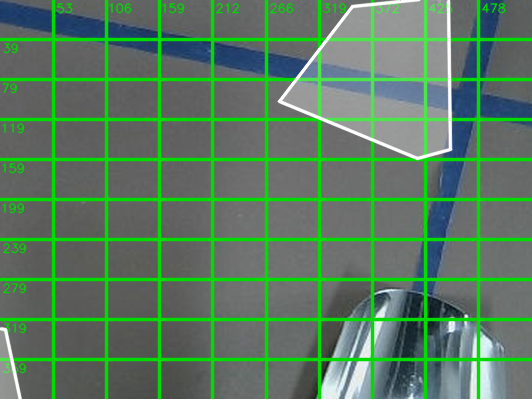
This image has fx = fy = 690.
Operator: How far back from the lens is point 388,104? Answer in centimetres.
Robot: 31.8 centimetres, roughly.
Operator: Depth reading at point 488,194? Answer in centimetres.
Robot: Approximately 32.1 centimetres.
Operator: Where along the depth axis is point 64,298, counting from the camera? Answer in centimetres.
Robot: Looks like 32.1 centimetres.
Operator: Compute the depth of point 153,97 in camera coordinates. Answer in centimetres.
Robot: Estimated at 31.7 centimetres.
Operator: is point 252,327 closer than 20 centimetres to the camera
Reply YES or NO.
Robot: NO.
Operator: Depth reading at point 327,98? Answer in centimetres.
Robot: Roughly 31.8 centimetres.
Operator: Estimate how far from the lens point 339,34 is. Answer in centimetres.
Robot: Estimated at 31.6 centimetres.
